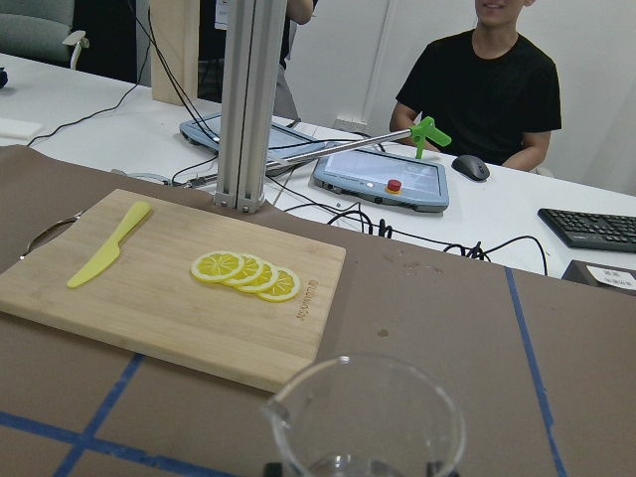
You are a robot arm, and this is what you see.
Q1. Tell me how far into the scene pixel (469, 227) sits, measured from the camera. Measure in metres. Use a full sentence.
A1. Relative to the camera, pixel (469, 227) sits at a depth of 0.966m.

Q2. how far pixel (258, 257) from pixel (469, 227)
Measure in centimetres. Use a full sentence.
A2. A straight line from pixel (258, 257) to pixel (469, 227) would be 56.6cm long.

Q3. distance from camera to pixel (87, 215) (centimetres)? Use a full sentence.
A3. Measured from the camera, pixel (87, 215) is 57.2cm away.

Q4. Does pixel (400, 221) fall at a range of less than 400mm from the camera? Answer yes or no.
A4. No

